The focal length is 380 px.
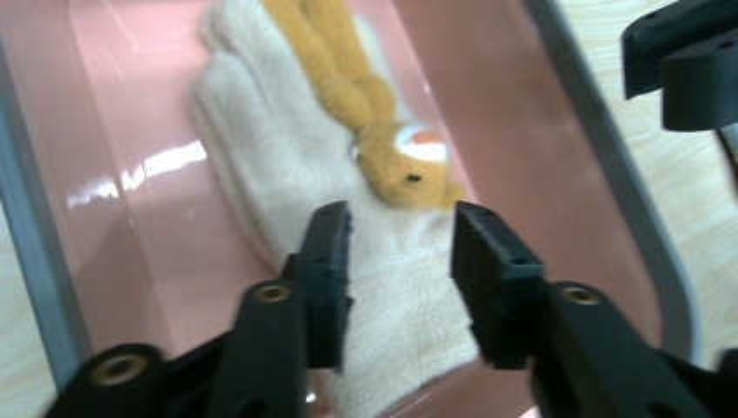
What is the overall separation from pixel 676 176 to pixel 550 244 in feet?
0.68

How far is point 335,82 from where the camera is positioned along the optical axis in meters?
0.17

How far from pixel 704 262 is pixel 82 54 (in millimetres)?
430

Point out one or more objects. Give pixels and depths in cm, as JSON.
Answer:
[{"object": "glove", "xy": [296, 183], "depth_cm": 14.5}]

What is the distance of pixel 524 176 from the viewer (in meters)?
0.20

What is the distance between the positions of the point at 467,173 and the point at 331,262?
6.55 inches

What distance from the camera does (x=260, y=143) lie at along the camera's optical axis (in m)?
0.15

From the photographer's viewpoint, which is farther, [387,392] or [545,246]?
[545,246]

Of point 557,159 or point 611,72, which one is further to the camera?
point 611,72

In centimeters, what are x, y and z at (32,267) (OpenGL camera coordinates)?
(-6.9, -1.2, -7.6)

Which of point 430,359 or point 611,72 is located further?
point 611,72

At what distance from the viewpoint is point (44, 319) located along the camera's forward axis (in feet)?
0.25

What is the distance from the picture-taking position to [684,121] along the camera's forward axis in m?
0.10

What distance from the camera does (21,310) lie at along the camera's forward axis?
14.2 cm

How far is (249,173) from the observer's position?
142 millimetres

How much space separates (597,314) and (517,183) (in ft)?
0.49

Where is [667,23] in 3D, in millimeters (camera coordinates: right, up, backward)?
(91, 57, -114)

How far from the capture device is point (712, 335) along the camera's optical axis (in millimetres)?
281
